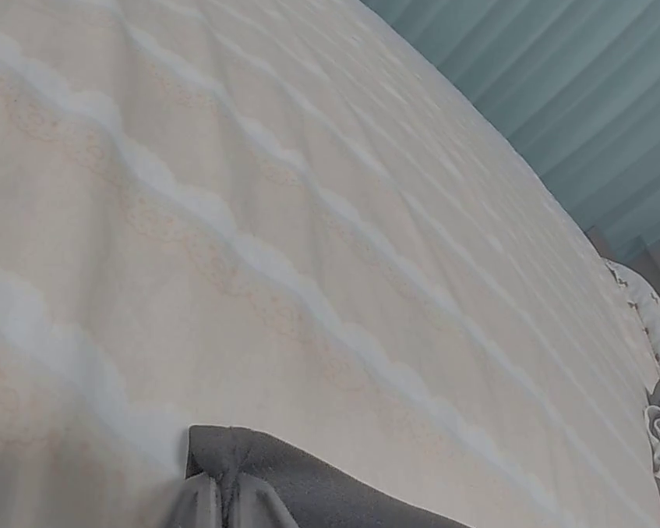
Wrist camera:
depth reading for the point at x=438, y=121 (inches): 22
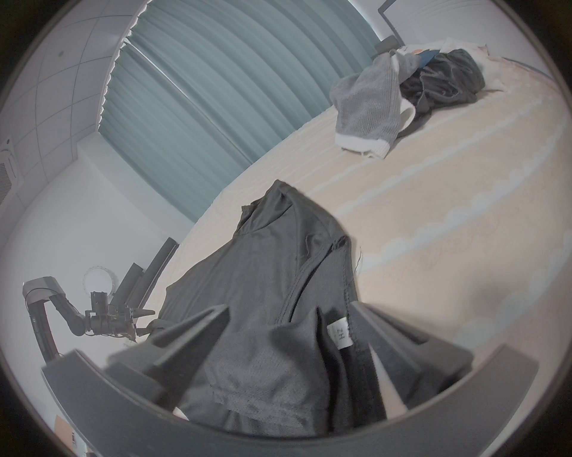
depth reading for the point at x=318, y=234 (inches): 7
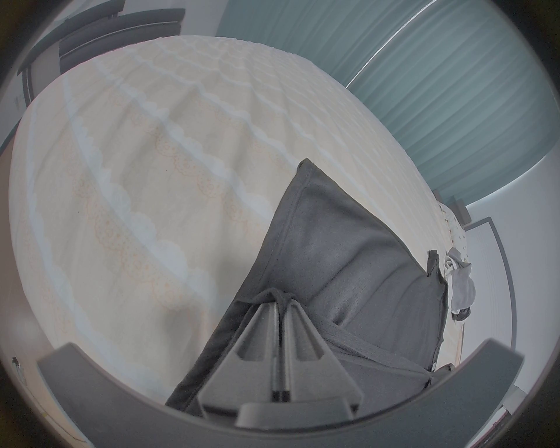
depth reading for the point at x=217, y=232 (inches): 4
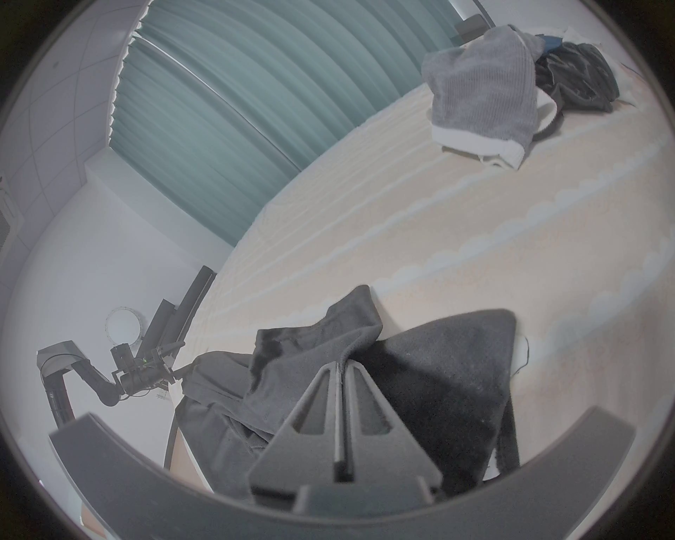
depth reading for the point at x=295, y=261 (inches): 12
